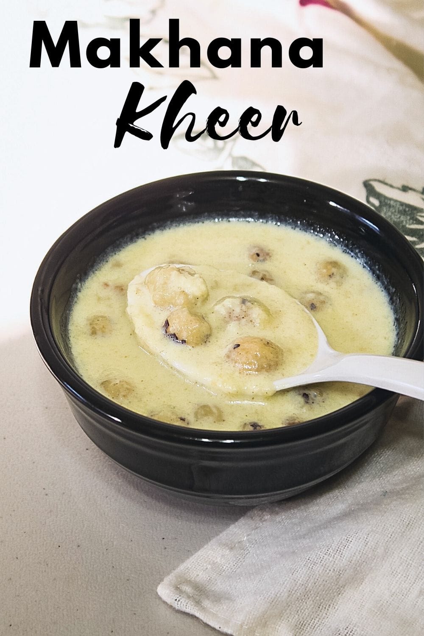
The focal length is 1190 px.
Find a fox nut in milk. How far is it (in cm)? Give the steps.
Position in the image: (175, 286)
Opposite edges: (144, 282), (207, 290)
Size in pixels = √((207 - 144)² + (290 - 282)²) = 64 px
True size ≈ 1.9 cm
Depth = focal length × true size / size in pixels = 1190 × 1.9 / 64 = 35.3 cm
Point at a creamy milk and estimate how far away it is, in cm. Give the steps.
Position in the image: (229, 322)
Opposite edges: (71, 340), (389, 307)
Size in pixels = √((389 - 71)² + (340 - 307)²) = 320 px
True size ≈ 9.7 cm
Depth = focal length × true size / size in pixels = 1190 × 9.7 / 320 = 36.1 cm
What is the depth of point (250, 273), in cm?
38.8
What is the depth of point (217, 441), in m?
0.304
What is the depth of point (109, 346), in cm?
35.8
